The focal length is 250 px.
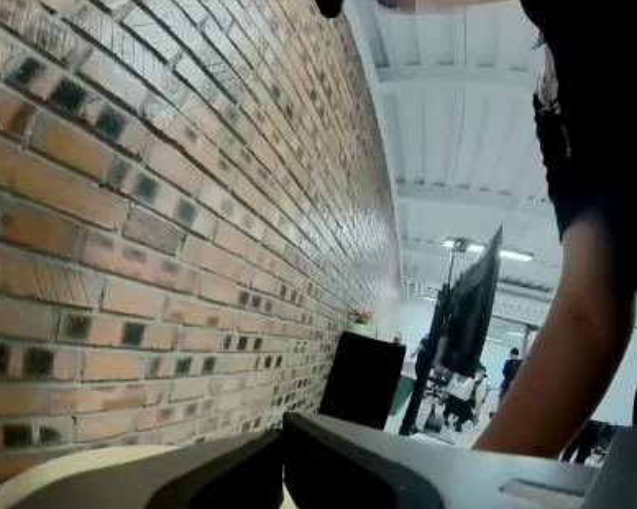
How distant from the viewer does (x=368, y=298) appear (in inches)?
89.07

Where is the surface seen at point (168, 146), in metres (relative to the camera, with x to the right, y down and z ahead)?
(-0.254, -0.199, 0.380)

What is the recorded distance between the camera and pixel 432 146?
240.1 centimetres

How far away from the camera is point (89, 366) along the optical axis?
0.864 ft

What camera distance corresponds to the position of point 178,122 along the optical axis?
39.1 centimetres

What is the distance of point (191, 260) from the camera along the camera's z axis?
454mm

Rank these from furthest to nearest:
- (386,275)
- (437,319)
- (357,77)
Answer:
(386,275)
(437,319)
(357,77)

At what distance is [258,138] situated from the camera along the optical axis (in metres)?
0.61

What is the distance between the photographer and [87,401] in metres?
0.25

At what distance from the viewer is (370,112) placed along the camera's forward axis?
150.7 cm

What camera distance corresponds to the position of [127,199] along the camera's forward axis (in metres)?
0.32

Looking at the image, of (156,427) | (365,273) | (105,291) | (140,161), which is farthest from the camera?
(365,273)

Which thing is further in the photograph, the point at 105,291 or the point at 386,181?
the point at 386,181

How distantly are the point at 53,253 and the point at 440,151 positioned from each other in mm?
2926

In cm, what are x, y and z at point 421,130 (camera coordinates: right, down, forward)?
(96.8, -117.2, 223.4)

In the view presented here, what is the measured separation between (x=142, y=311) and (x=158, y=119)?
0.34 metres

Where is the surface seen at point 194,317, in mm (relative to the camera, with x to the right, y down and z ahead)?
(-261, 129, 469)

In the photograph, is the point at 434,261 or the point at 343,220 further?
the point at 434,261

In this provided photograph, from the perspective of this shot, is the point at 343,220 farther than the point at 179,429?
Yes

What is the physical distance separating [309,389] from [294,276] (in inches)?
28.50

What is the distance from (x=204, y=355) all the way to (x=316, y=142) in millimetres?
799

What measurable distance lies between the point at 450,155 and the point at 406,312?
3148 mm

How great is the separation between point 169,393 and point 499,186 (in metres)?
3.50
